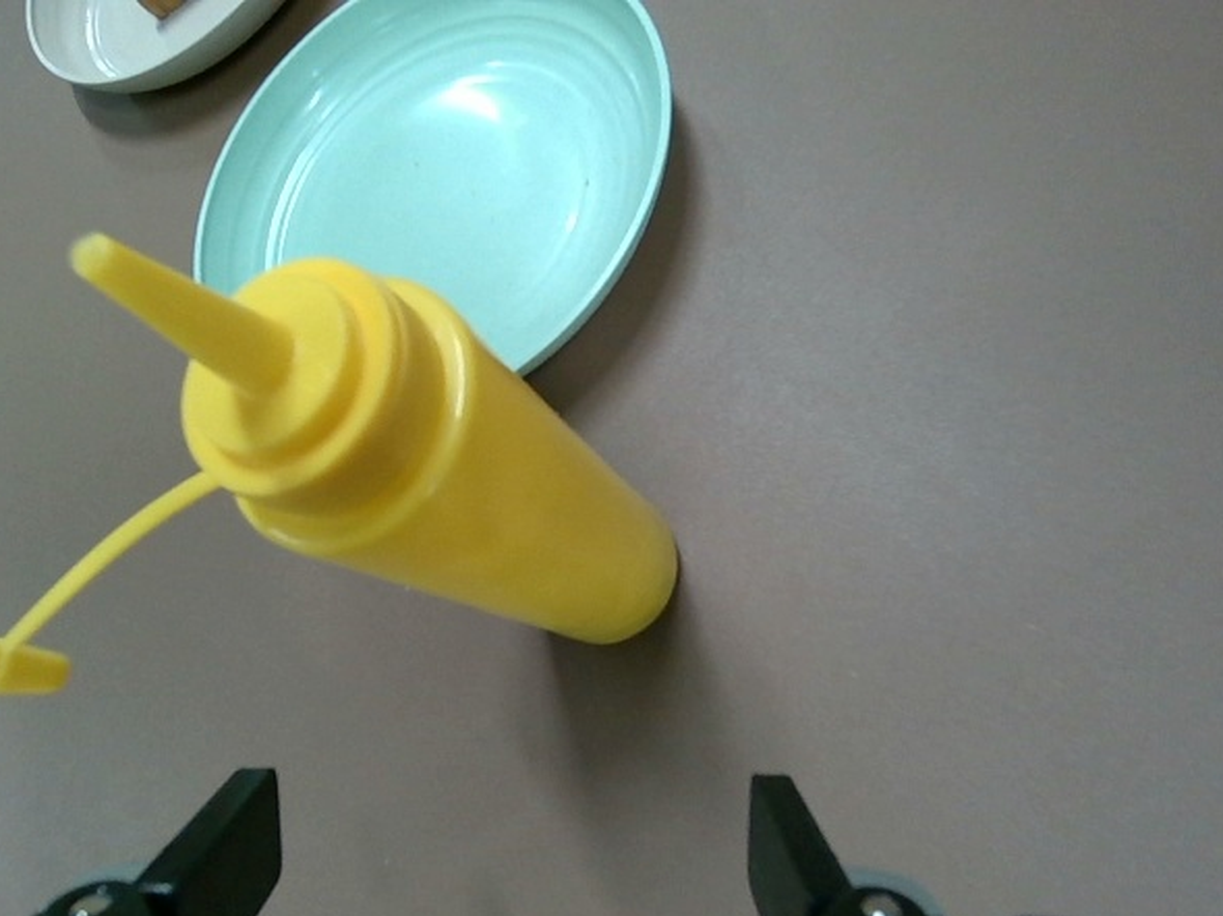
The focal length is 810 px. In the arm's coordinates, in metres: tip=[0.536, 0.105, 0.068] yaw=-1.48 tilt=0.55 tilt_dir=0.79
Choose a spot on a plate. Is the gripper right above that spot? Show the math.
Plate: at (461, 146)
Spot straight below the gripper: (631, 776)
Offset right in the picture ≈ -0.058 m
Offset up in the picture ≈ 0.233 m
Picture right, in the arm's axes = (cos(yaw), sin(yaw)) = (cos(-1.48), sin(-1.48)) = (0.091, -0.996)
Picture up, in the arm's axes = (-sin(yaw), cos(yaw)) = (0.996, 0.091)
Move = offset right × picture right + offset up × picture up = -0.058 × (0.091, -0.996) + 0.233 × (0.996, 0.091) = (0.227, 0.079) m
Target = tip + move = (0.536, 0.105) + (0.227, 0.079) = (0.763, 0.184) m
Length of the move = √(0.227² + 0.079²) = 0.240 m
Lined up (within 0.02 m)? 0.240 ≥ 0.02, so no
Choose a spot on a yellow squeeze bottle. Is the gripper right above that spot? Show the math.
Yellow squeeze bottle: at (374, 440)
Spot straight below the gripper: (631, 776)
Offset right in the picture ≈ 0.012 m (measured in the arm's xy plane; from this camera angle, the point appears left of the landing spot)
Offset up in the picture ≈ 0.049 m
Picture right, in the arm's axes = (cos(yaw), sin(yaw)) = (cos(-1.48), sin(-1.48)) = (0.091, -0.996)
Picture up, in the arm's axes = (-sin(yaw), cos(yaw)) = (0.996, 0.091)
Move = offset right × picture right + offset up × picture up = 0.012 × (0.091, -0.996) + 0.049 × (0.996, 0.091) = (0.050, -0.007) m
Target = tip + move = (0.536, 0.105) + (0.050, -0.007) = (0.586, 0.098) m
Length of the move = √(0.050² + (-0.007)²) = 0.050 m
Lined up (within 0.02 m)? 0.050 ≥ 0.02, so no
